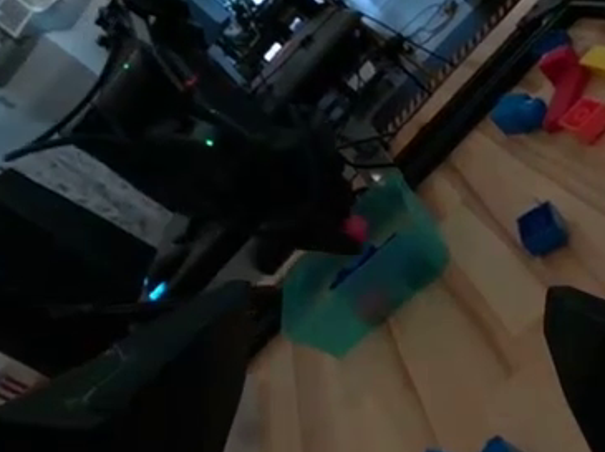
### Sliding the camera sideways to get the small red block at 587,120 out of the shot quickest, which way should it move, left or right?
left

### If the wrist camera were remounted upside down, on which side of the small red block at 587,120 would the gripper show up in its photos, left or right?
right

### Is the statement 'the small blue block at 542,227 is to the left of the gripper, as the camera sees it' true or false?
false

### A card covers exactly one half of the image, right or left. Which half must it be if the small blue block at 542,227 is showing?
left

